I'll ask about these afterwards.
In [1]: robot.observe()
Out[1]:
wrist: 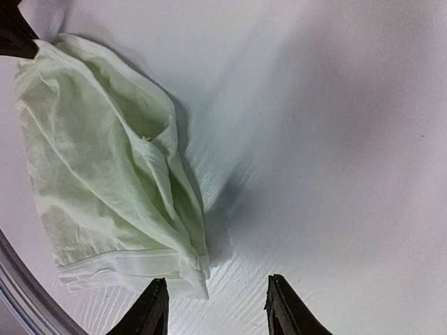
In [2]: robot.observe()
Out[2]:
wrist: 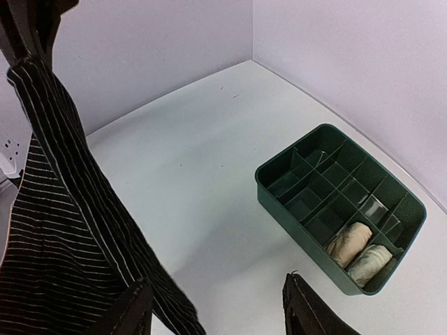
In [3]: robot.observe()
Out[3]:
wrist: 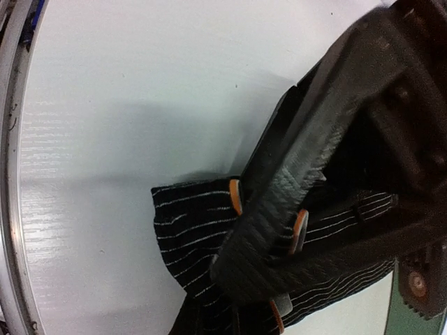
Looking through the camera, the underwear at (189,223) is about 98mm away.
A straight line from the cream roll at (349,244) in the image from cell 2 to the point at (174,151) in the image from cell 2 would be 442mm long.
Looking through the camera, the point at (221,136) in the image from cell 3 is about 120mm away.
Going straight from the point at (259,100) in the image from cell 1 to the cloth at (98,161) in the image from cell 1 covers 102mm.
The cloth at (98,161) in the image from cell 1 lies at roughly 134mm from the camera.
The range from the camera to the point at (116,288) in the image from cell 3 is 85mm.
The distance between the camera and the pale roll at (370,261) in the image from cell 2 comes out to 344mm.
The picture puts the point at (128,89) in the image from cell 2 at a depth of 661mm.
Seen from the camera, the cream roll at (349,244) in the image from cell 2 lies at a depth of 365mm.
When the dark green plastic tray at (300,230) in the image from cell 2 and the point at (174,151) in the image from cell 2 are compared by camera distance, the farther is the point at (174,151) in the image from cell 2.
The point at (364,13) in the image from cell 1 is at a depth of 111mm.
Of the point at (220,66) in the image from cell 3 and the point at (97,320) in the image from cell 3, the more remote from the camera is the point at (220,66) in the image from cell 3.
